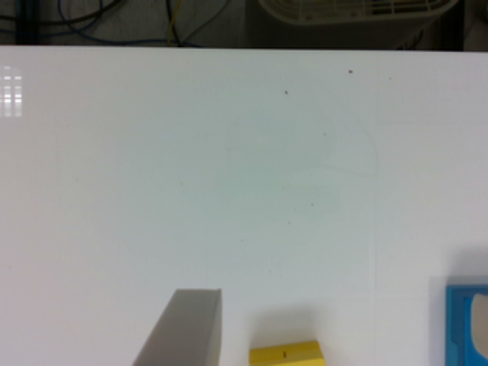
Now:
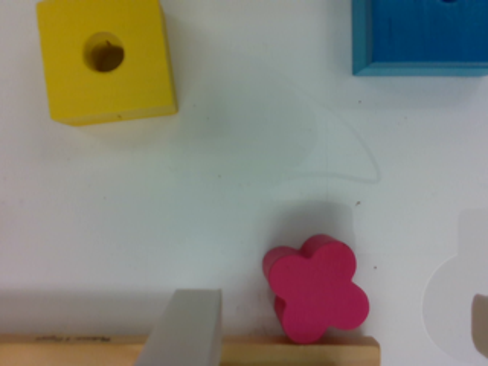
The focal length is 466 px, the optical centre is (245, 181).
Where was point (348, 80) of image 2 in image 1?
out of view
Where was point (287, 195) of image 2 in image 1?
out of view
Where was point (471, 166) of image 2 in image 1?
out of view
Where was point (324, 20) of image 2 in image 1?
[426, 344]
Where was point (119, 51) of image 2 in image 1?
out of view
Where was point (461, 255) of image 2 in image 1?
out of view
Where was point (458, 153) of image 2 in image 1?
out of view
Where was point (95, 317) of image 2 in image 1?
out of view
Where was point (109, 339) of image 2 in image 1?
out of view
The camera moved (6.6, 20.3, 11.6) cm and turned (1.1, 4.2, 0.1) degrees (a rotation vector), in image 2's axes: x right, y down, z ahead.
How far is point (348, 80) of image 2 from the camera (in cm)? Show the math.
Match in image 1: out of view, so can't triangulate
Estimated depth ≈ 23.2 cm
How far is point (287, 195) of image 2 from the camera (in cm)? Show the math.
Match in image 1: out of view, so can't triangulate
Estimated depth ≈ 23.0 cm
